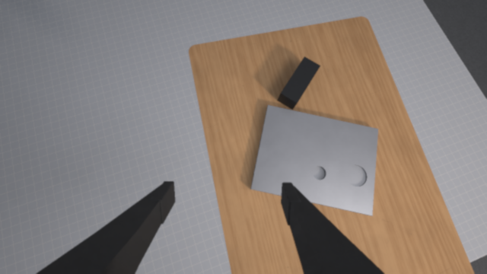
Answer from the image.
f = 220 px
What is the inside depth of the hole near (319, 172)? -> 0.6 cm
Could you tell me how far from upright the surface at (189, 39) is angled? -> 90 degrees
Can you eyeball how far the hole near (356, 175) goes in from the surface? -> 0.3 cm
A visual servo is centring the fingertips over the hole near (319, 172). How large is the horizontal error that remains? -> 13.8 cm
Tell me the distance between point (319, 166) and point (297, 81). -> 13.8 cm
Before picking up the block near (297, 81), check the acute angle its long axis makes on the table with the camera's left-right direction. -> 57 degrees
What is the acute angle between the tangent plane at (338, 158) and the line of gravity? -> 90 degrees
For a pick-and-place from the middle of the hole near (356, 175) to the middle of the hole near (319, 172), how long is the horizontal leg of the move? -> 5.8 cm
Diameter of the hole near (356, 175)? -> 3.3 cm
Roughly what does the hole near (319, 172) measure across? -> 2.1 cm
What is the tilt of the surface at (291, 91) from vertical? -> 90 degrees
